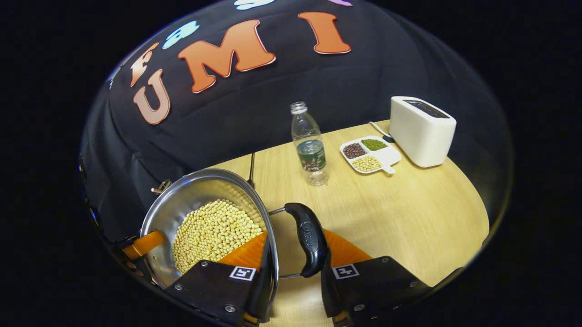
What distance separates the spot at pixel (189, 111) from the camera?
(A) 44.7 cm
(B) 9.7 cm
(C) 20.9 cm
(A) 44.7 cm
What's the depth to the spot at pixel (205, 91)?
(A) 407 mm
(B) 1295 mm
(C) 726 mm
(A) 407 mm
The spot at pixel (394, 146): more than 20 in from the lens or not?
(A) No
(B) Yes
(A) No
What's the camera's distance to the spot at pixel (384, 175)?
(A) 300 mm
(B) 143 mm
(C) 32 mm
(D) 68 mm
(A) 300 mm
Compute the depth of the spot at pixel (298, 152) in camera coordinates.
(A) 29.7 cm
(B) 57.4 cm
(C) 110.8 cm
(A) 29.7 cm
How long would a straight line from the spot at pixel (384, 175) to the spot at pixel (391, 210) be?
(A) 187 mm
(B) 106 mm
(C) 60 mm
(B) 106 mm
